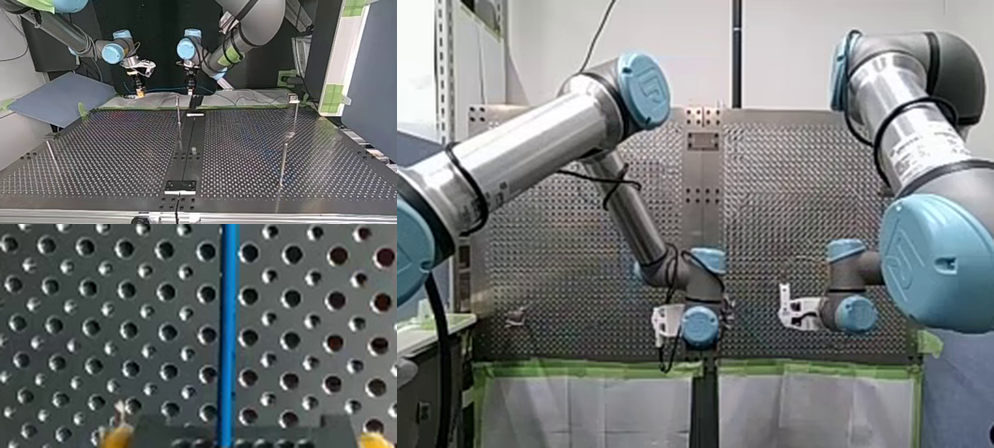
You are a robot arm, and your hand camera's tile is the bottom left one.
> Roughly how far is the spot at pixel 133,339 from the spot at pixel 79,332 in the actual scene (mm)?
28 mm
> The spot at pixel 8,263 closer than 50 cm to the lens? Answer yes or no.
yes
